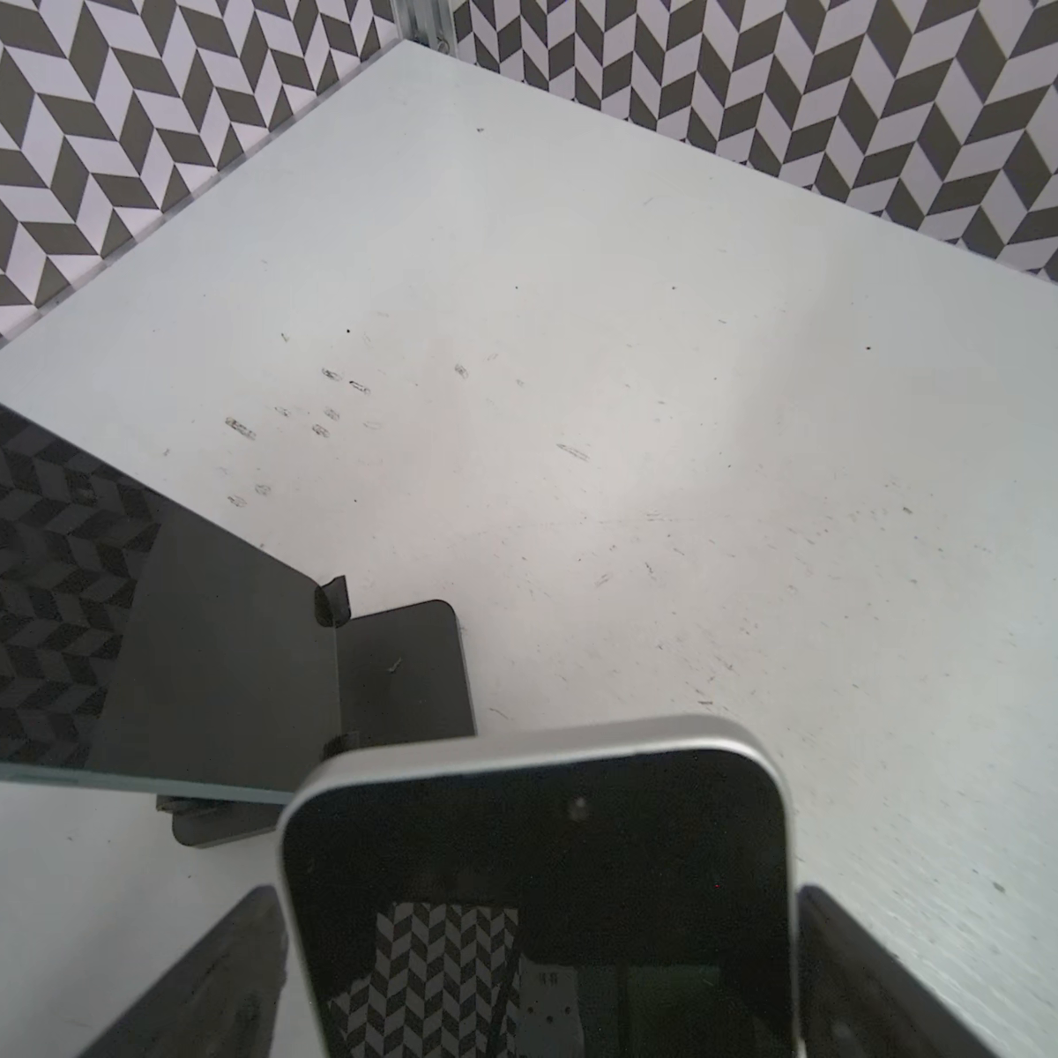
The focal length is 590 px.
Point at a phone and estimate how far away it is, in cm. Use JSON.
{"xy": [491, 953], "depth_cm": 9.0}
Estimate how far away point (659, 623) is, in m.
0.247
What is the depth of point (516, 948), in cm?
8.9
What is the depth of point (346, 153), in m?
0.394
